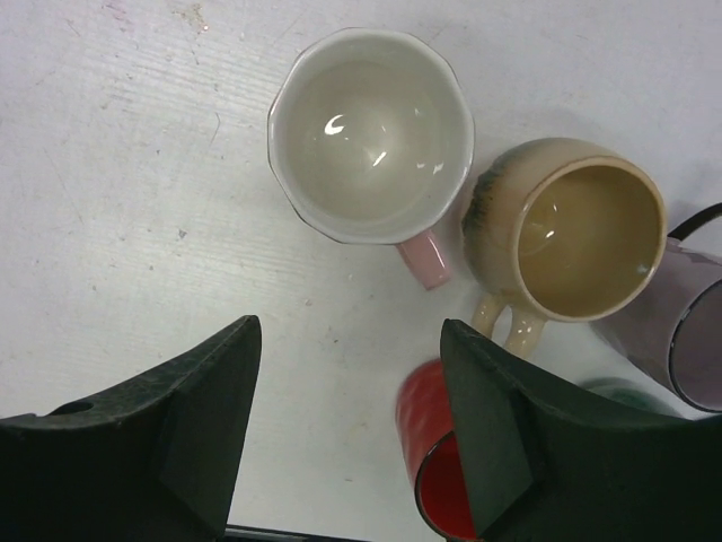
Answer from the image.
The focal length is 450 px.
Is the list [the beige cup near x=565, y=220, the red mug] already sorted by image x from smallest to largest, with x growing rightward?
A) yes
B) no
B
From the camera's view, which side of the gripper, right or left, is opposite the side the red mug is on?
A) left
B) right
A
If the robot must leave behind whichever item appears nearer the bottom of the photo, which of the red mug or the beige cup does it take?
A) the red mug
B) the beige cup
B
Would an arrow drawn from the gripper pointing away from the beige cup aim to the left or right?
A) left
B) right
A
